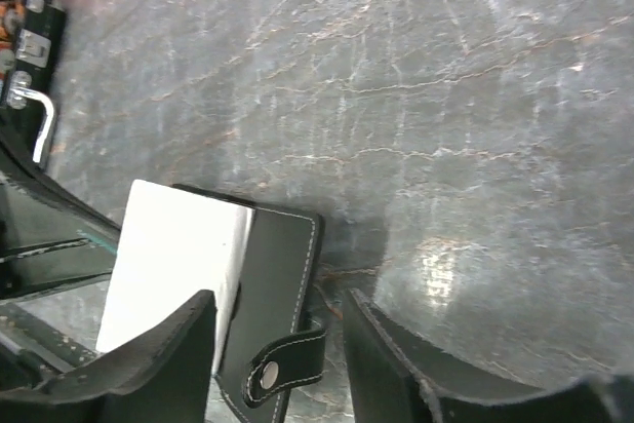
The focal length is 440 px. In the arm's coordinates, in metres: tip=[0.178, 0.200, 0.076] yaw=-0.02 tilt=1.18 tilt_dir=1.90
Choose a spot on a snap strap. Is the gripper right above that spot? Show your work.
Snap strap: pixel (281, 370)
Going straight down, the gripper lands at: (375, 304)
Offset right in the picture ~ -0.012 m
Offset up in the picture ~ -0.025 m
Picture right, in the arm's axes = (cos(yaw), sin(yaw)) = (cos(-0.02), sin(-0.02)) = (1.000, -0.020)
Picture up, in the arm's axes = (-sin(yaw), cos(yaw)) = (0.020, 1.000)
Move = offset right * picture right + offset up * picture up = -0.012 * (1.000, -0.020) + (-0.025) * (0.020, 1.000) = (-0.013, -0.025) m
Target = tip + move = (0.178, 0.200) + (-0.013, -0.025) = (0.165, 0.175) m
Distance to move = sqrt((-0.013)**2 + (-0.025)**2) = 0.028 m
Lined up (within 0.02 m)? 0.028 >= 0.02, so no
